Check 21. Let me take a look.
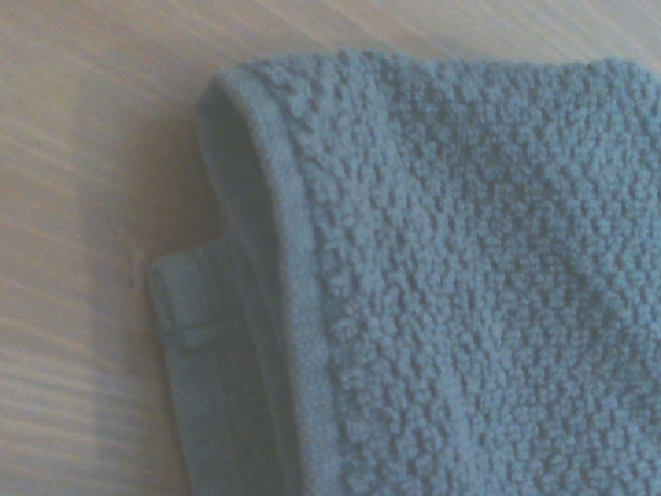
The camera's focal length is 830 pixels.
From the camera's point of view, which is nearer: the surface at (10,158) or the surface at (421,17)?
surface at (10,158)
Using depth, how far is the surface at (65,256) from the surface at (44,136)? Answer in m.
0.019
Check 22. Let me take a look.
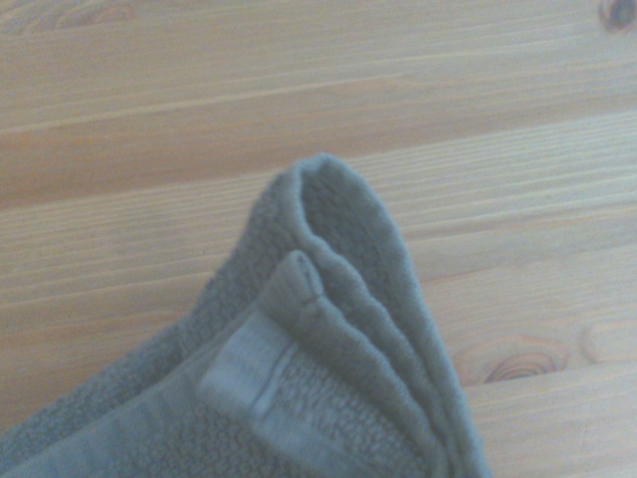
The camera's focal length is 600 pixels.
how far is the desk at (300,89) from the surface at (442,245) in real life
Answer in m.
0.094
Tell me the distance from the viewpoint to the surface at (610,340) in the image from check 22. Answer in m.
0.249
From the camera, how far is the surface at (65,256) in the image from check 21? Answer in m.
0.129
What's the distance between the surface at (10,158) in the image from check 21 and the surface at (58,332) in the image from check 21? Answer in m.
0.027
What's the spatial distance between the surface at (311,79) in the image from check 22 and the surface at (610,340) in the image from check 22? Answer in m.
0.169
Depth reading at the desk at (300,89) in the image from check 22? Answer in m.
0.271
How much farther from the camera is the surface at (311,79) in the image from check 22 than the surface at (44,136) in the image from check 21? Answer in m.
0.142
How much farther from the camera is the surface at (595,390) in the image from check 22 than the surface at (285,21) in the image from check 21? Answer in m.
0.083
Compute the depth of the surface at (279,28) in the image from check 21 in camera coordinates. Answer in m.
0.160
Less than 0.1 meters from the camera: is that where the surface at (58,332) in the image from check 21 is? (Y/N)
N.
